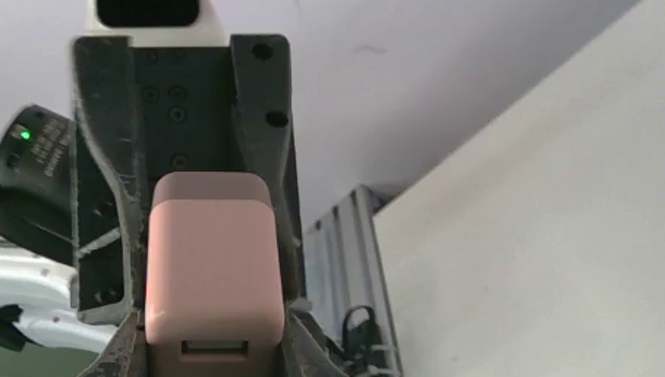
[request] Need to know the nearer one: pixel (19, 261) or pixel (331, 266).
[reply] Pixel (19, 261).
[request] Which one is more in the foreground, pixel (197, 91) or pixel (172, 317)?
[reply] Pixel (172, 317).
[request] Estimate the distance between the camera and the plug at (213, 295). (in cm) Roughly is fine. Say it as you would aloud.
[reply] Eleven centimetres.
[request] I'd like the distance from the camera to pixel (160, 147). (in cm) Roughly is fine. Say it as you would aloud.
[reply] Twenty-two centimetres.
